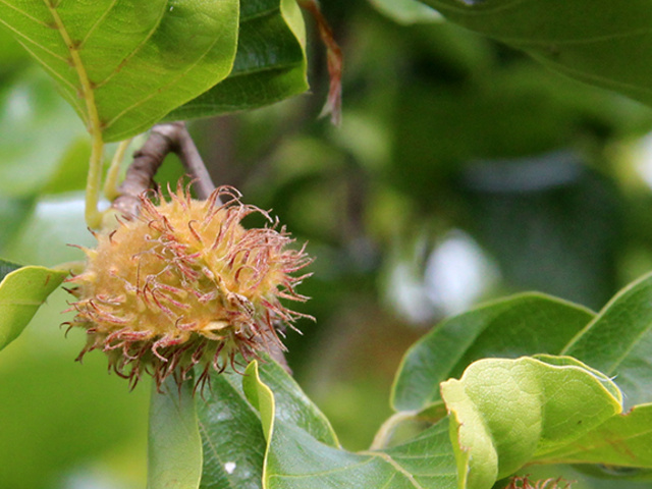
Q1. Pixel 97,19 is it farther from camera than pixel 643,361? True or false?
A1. false

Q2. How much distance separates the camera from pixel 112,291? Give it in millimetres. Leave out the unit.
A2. 146

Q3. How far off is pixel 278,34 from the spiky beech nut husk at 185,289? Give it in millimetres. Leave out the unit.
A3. 27

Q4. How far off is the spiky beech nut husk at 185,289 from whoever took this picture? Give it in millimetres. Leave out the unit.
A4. 144

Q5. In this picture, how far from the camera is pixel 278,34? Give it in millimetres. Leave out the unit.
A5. 142

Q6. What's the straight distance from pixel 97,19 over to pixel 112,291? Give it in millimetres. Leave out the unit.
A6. 28

